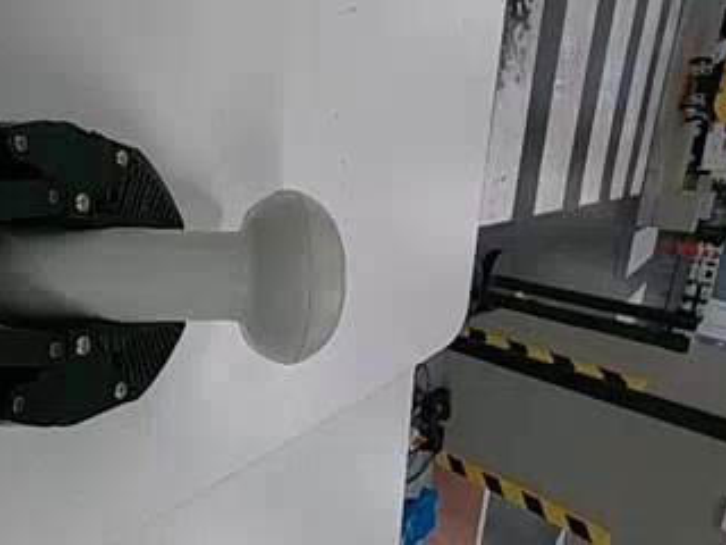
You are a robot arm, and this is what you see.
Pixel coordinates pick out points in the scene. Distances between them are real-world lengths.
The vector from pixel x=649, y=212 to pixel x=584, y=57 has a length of 338cm.
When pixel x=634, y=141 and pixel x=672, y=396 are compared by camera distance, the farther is pixel x=634, y=141.
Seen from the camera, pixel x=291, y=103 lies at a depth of 26cm.
